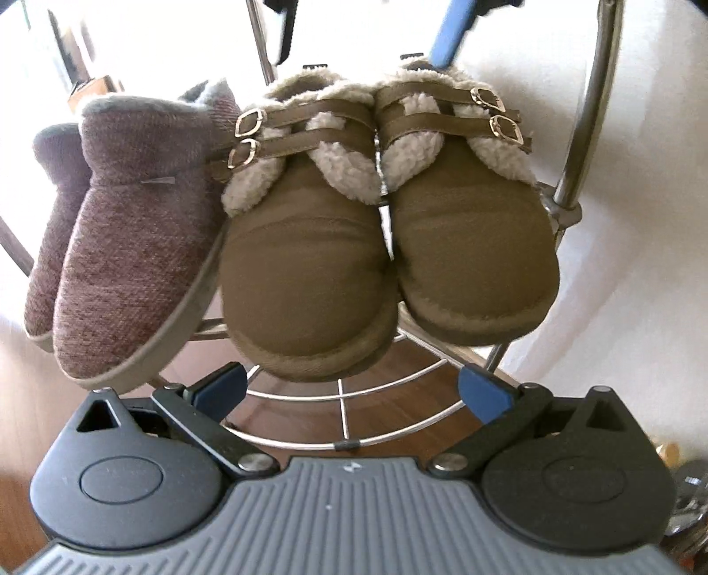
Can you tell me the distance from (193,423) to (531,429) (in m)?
0.09

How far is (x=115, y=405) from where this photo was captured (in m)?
0.07

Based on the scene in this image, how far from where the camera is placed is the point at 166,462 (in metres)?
0.05

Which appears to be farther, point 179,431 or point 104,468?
point 179,431

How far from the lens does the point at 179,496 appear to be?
4.5 cm

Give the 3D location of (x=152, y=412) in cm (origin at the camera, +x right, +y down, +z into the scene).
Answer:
(-6.2, 3.9, 8.2)

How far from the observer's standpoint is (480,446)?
6.4 cm

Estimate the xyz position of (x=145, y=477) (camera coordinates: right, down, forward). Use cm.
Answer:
(-4.2, 3.9, 4.7)

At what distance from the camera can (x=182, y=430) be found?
71mm

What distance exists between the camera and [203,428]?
72mm

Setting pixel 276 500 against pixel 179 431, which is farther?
pixel 179 431

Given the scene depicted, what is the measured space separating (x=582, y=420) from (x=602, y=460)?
0.02m

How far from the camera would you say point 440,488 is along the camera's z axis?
5.2 cm

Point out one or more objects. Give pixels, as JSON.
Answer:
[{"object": "boots", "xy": [325, 273]}, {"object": "rack", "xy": [340, 398]}]

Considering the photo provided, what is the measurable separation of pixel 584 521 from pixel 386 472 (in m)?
0.04

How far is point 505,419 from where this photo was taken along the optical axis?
74mm

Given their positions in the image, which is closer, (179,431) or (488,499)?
(488,499)

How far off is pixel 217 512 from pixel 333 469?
2.5 cm
